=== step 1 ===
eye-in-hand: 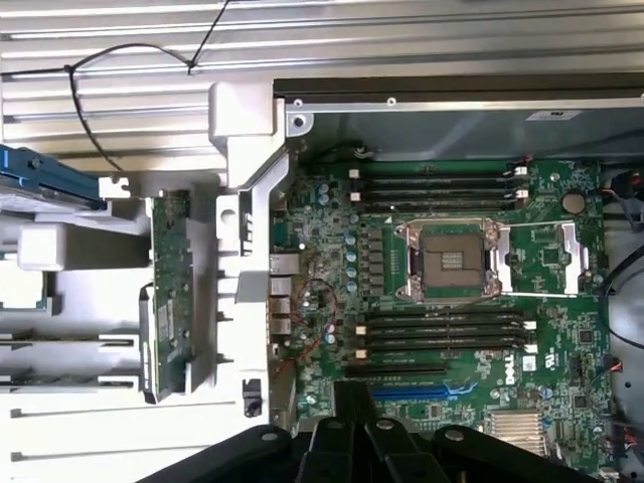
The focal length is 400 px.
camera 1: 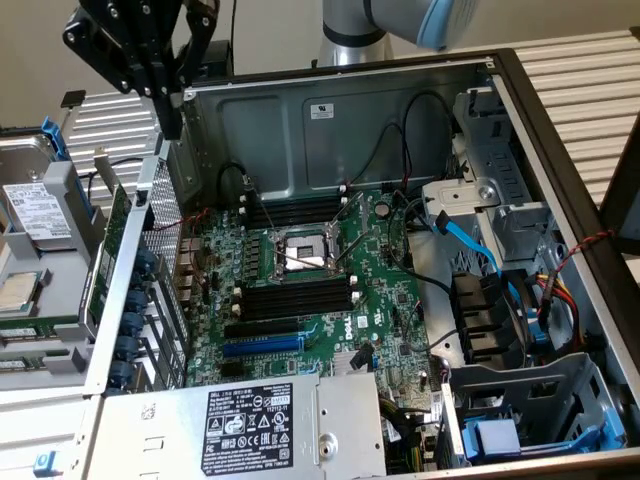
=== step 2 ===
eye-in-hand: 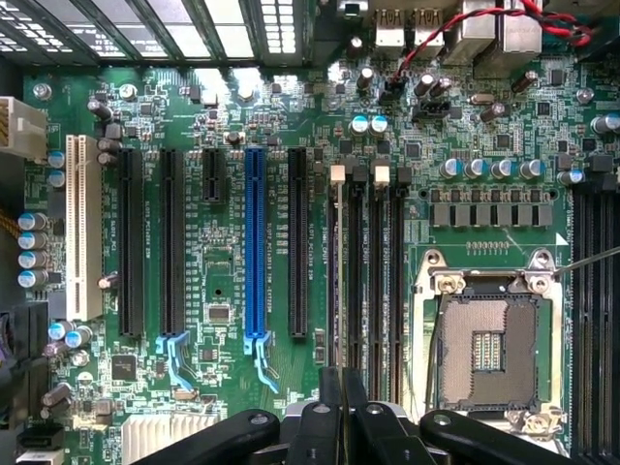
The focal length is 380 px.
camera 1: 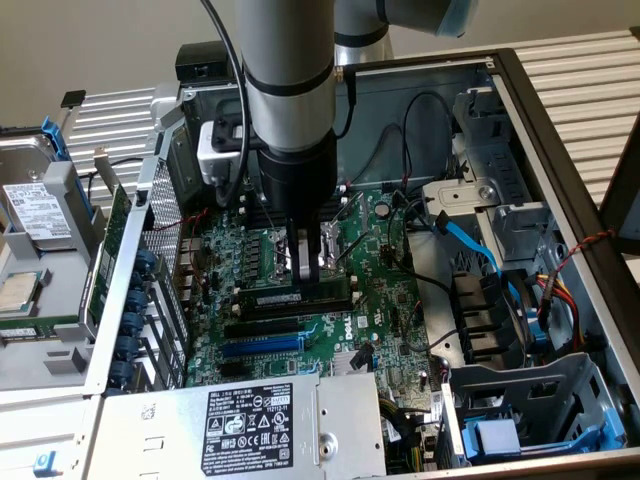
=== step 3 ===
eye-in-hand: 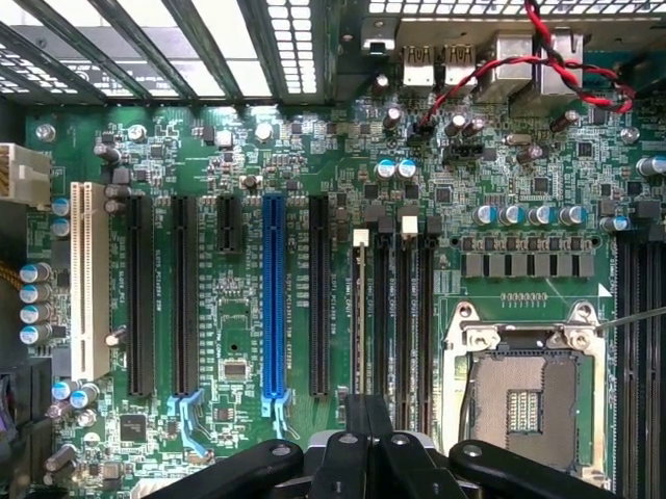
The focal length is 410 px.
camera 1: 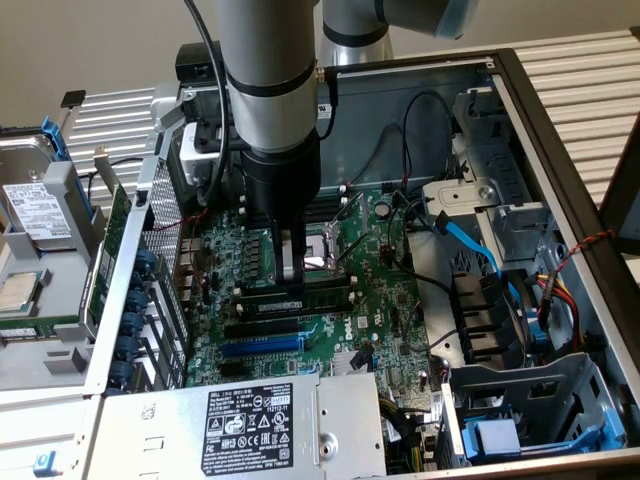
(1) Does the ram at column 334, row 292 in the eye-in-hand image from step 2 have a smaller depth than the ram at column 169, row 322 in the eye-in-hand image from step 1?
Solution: Yes.
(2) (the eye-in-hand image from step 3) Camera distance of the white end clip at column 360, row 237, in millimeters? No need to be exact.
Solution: 173
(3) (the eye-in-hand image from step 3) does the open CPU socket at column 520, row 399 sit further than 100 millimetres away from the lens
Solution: Yes.
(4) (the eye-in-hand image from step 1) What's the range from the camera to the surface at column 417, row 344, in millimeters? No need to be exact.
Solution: 355
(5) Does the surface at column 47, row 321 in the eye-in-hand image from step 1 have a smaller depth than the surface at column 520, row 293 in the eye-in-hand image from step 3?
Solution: No.
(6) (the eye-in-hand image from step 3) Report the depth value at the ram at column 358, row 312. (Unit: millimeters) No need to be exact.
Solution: 189
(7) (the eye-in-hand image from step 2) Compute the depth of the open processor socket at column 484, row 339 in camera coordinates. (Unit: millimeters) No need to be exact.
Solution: 191
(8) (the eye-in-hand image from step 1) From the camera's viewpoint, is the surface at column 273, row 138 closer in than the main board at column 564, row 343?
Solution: Yes.
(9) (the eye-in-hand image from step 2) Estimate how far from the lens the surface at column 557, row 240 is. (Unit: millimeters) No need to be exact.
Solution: 192
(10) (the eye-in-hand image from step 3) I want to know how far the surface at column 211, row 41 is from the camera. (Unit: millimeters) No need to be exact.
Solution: 134
